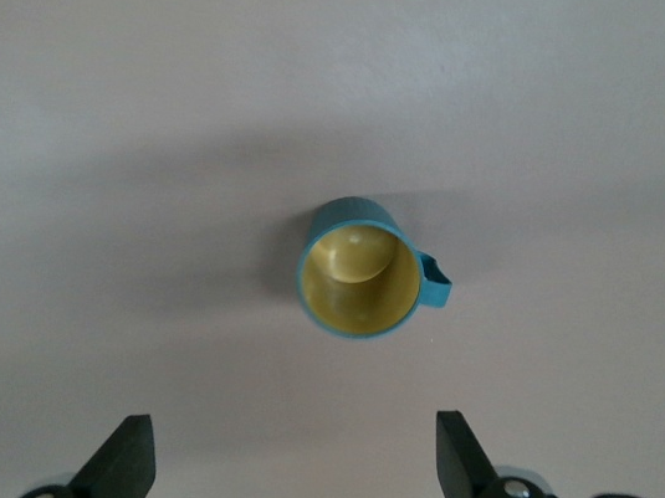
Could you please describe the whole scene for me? A single blue-teal mug with a yellow interior sits on a plain, pale surface, with its handle pointing to the right. Soft shadows spread out around it. Two dark gripper fingers reach in from the bottom edge of the photo.
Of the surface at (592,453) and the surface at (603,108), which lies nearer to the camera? the surface at (603,108)
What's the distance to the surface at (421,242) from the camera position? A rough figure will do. 39 cm
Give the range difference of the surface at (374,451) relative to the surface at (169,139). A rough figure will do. 9 cm
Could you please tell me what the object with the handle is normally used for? Holding drinks.
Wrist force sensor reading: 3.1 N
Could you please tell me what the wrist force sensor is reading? The wrist force sensor is reading 3.1 N.
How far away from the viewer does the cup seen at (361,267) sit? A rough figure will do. 40 cm
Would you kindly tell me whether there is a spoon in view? No, there isn't.
